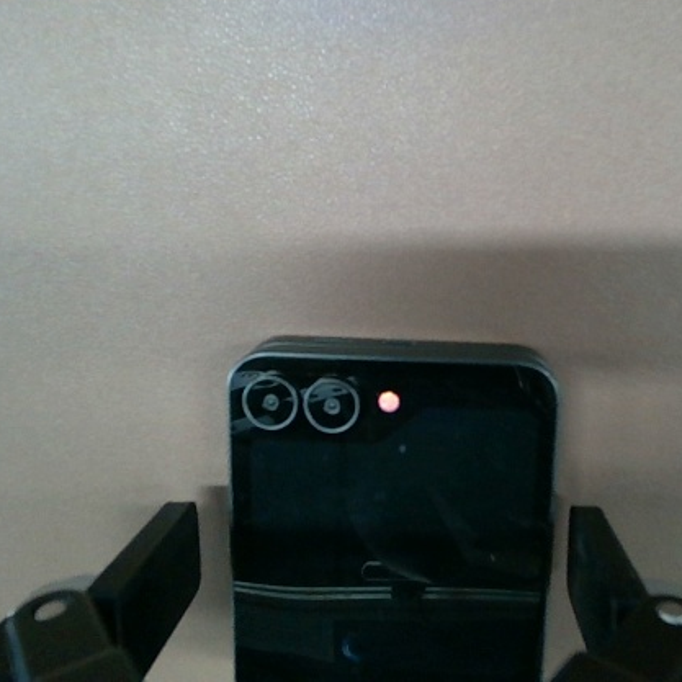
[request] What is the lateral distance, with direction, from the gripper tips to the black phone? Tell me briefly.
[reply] It's 0.002 metres to the right.
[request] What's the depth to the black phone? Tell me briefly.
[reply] It's about 0.140 metres away.
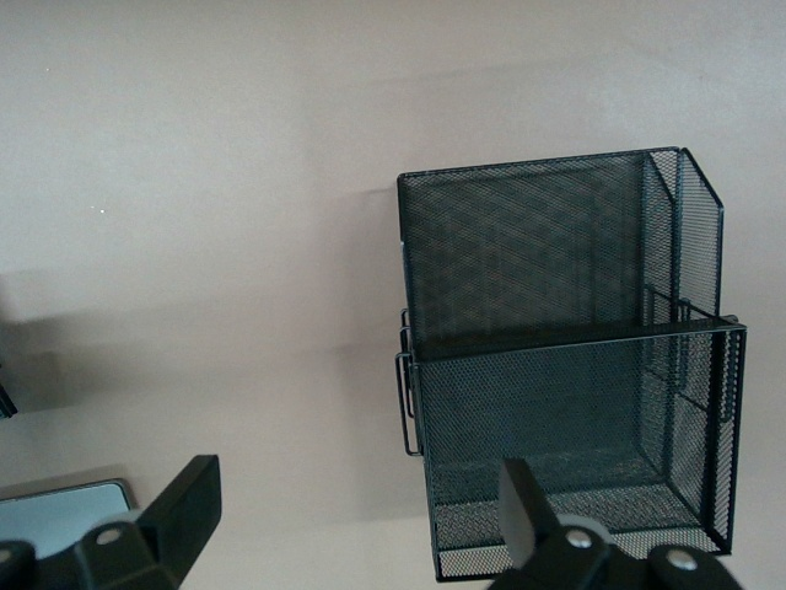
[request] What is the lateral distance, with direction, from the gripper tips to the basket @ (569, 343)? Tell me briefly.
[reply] It's 0.137 metres to the right.
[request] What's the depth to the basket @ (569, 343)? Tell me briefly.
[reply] It's about 0.341 metres away.
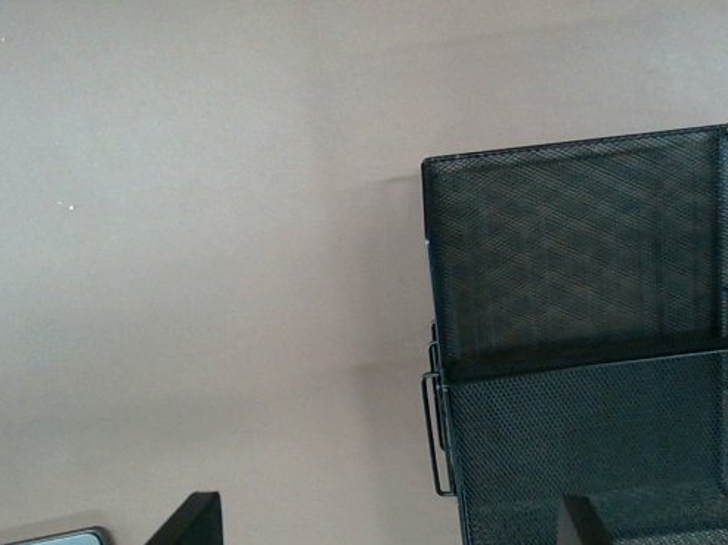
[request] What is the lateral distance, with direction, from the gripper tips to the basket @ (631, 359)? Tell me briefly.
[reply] It's 0.131 metres to the right.
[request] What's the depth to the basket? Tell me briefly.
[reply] It's about 0.343 metres away.
